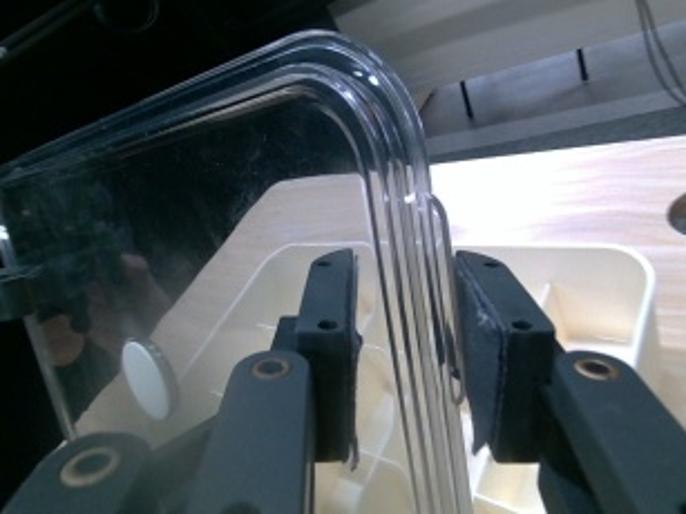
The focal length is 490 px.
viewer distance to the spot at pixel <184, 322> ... 9 inches
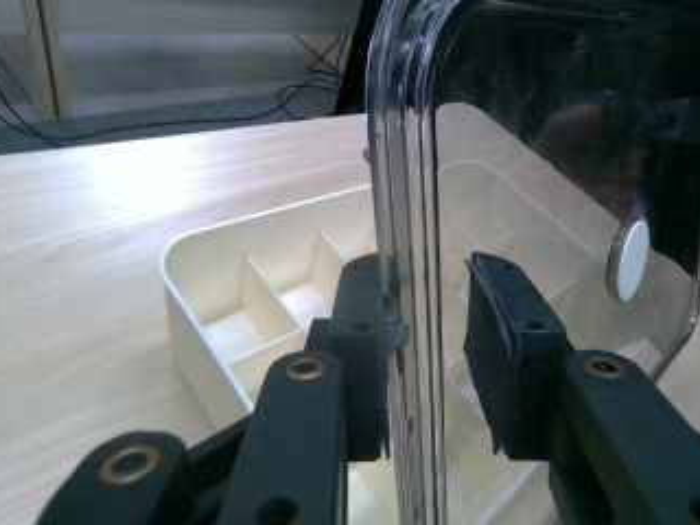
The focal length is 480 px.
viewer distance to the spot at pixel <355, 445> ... 3 inches
